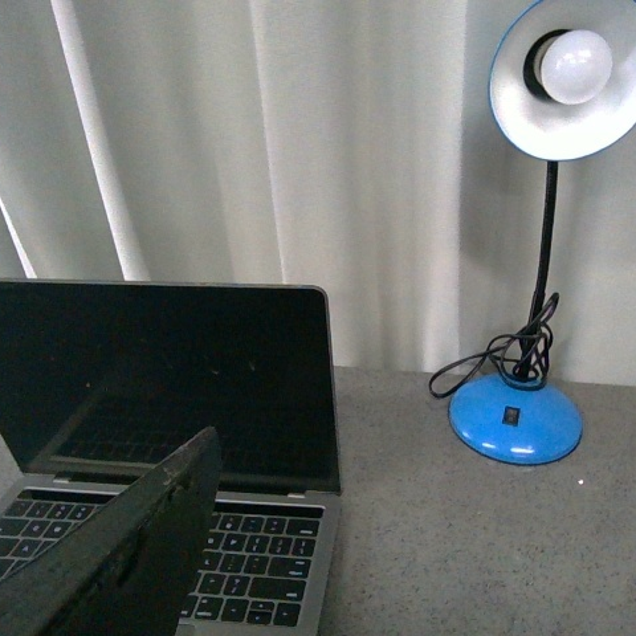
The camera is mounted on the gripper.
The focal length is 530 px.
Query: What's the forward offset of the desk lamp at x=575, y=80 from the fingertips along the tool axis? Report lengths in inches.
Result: 12.7 in
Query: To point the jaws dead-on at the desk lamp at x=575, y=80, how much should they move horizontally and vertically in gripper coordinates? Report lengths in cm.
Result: right: 12.3 cm / up: 3.5 cm
